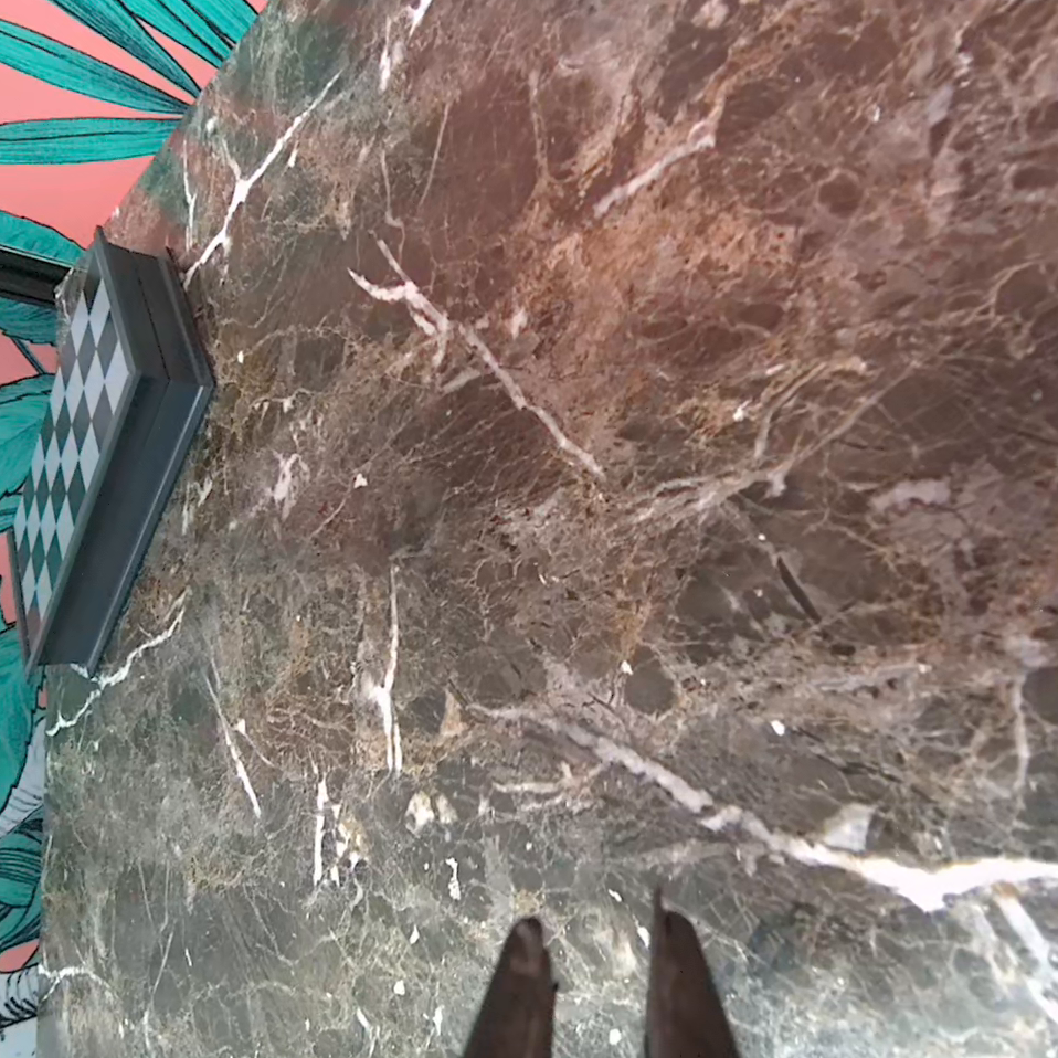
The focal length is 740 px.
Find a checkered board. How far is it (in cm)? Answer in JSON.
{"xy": [131, 376], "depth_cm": 38.0}
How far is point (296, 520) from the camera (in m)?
0.333
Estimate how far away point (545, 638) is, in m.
0.226
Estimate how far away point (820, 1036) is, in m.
0.162
